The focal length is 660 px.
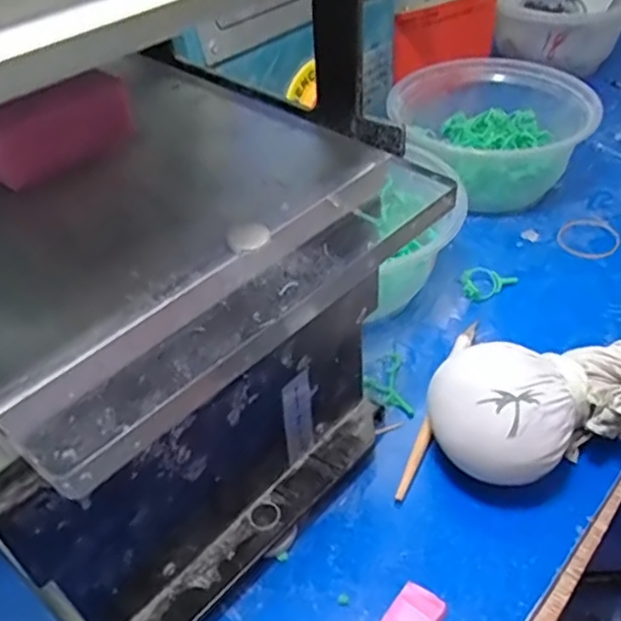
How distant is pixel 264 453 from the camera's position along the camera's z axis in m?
0.27

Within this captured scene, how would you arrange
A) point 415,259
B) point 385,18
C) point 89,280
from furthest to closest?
1. point 385,18
2. point 415,259
3. point 89,280

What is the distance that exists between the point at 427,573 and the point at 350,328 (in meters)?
0.10

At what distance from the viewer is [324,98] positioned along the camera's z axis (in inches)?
8.54

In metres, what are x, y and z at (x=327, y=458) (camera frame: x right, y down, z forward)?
(0.008, 0.066, 0.290)

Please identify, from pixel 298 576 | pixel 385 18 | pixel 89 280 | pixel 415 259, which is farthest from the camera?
pixel 385 18

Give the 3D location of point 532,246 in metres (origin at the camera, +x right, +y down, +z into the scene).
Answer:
(0.142, -0.041, 0.414)

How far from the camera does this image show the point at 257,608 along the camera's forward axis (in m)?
0.26

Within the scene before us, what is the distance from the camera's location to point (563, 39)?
0.55m

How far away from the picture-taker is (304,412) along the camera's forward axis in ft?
0.90

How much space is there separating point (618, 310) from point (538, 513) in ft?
0.48

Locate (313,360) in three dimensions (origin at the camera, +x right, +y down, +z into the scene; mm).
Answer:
(1, 20, 259)

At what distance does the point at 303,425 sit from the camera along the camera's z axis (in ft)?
0.91

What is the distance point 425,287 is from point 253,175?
0.20m

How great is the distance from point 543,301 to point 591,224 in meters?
0.09

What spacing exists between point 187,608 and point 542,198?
34.1 cm

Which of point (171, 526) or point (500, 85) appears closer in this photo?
point (171, 526)

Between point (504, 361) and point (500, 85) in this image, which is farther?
point (500, 85)

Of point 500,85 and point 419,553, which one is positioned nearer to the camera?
point 419,553

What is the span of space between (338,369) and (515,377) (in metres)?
0.08

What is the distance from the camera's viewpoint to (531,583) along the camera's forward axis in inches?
10.04

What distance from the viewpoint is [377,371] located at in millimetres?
343

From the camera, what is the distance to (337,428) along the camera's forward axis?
302 millimetres
